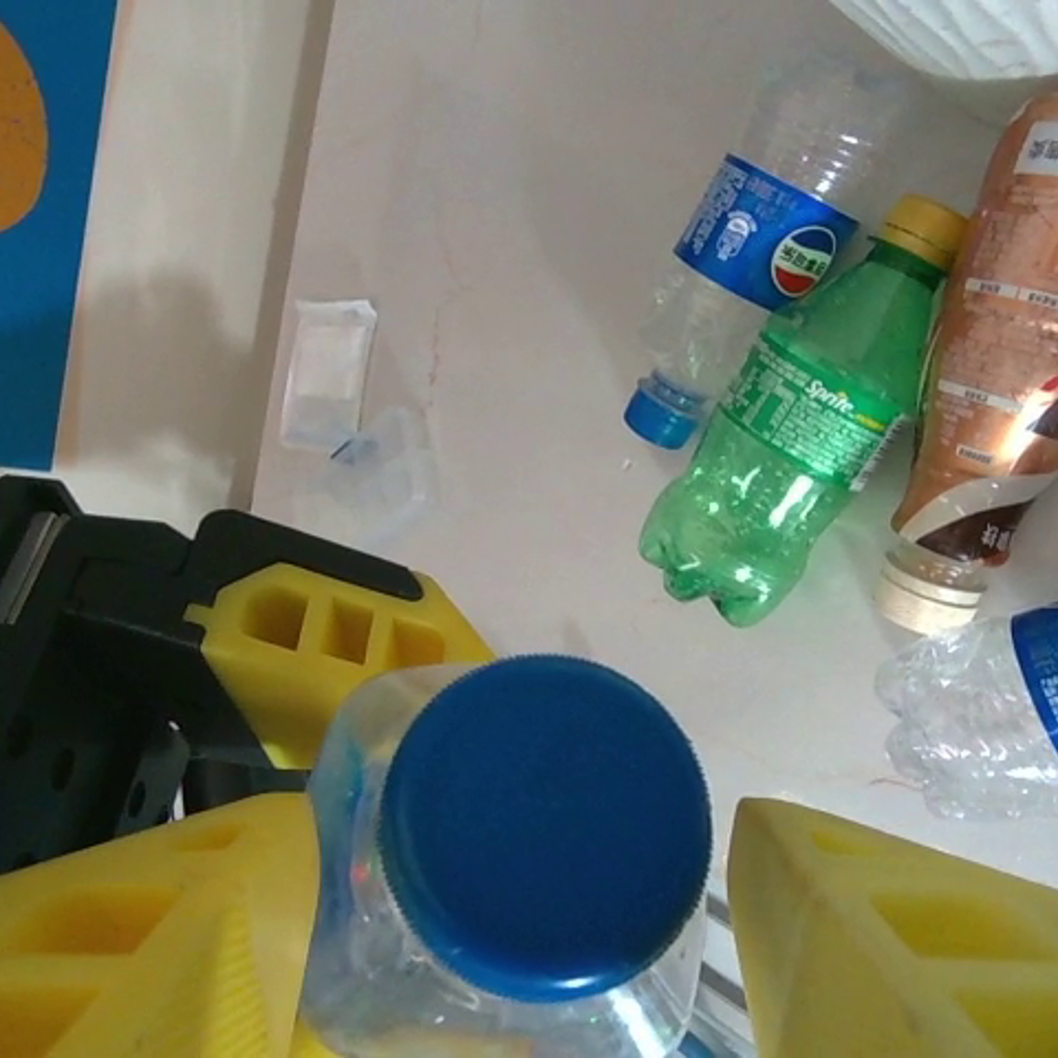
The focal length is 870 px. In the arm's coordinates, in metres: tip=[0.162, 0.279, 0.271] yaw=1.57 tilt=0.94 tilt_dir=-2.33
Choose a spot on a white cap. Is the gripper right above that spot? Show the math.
White cap: pixel (929, 607)
Where the gripper would land: (1041, 720)
Error right in the image ≈ -0.038 m
Error up in the image ≈ 0.032 m
Image right, in the arm's axes = (cos(yaw), sin(yaw)) = (cos(1.57), sin(1.57)) = (0.001, 1.000)
Image up, in the arm's axes = (-sin(yaw), cos(yaw)) = (-1.000, 0.001)
Move = error right × image right + error up × image up = -0.038 × (0.001, 1.000) + 0.032 × (-1.000, 0.001) = (-0.032, -0.038) m
New position = tip + move = (0.162, 0.279) + (-0.032, -0.038) = (0.130, 0.241) m
Distance to move = √((-0.032)² + (-0.038)²) = 0.050 m
Lined up (within 0.02 m)? 0.050 ≥ 0.02, so no
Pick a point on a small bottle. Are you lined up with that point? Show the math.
Small bottle: pixel (1056, 706)
Where the gripper would land: (1041, 720)
Error right in the image ≈ 0.004 m
Error up in the image ≈ 0.004 m
Image right, in the arm's axes = (cos(yaw), sin(yaw)) = (cos(1.57), sin(1.57)) = (0.001, 1.000)
Image up, in the arm's axes = (-sin(yaw), cos(yaw)) = (-1.000, 0.001)
Move = error right × image right + error up × image up = 0.004 × (0.001, 1.000) + 0.004 × (-1.000, 0.001) = (-0.004, 0.004) m
New position = tip + move = (0.162, 0.279) + (-0.004, 0.004) = (0.158, 0.283) m
Distance to move = √((-0.004)² + 0.004²) = 0.006 m
Lined up (within 0.02 m)? 0.006 < 0.02, so yes
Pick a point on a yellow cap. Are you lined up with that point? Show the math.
Yellow cap: pixel (920, 225)
Where the gripper would land: (1041, 720)
Error right in the image ≈ -0.029 m
Error up in the image ≈ 0.157 m
Image right, in the arm's axes = (cos(yaw), sin(yaw)) = (cos(1.57), sin(1.57)) = (0.001, 1.000)
Image up, in the arm's axes = (-sin(yaw), cos(yaw)) = (-1.000, 0.001)
Move = error right × image right + error up × image up = -0.029 × (0.001, 1.000) + 0.157 × (-1.000, 0.001) = (-0.157, -0.029) m
New position = tip + move = (0.162, 0.279) + (-0.157, -0.029) = (0.005, 0.250) m
Distance to move = √((-0.157)² + (-0.029)²) = 0.160 m
Lined up (within 0.02 m)? 0.160 ≥ 0.02, so no
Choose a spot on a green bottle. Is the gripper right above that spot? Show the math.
Green bottle: pixel (821, 395)
Where the gripper would land: (1041, 720)
Error right in the image ≈ -0.060 m
Error up in the image ≈ 0.102 m
Image right, in the arm's axes = (cos(yaw), sin(yaw)) = (cos(1.57), sin(1.57)) = (0.001, 1.000)
Image up, in the arm's axes = (-sin(yaw), cos(yaw)) = (-1.000, 0.001)
Move = error right × image right + error up × image up = -0.060 × (0.001, 1.000) + 0.102 × (-1.000, 0.001) = (-0.102, -0.060) m
New position = tip + move = (0.162, 0.279) + (-0.102, -0.060) = (0.060, 0.219) m
Distance to move = √((-0.102)² + (-0.060)²) = 0.118 m
Lined up (within 0.02 m)? 0.118 ≥ 0.02, so no
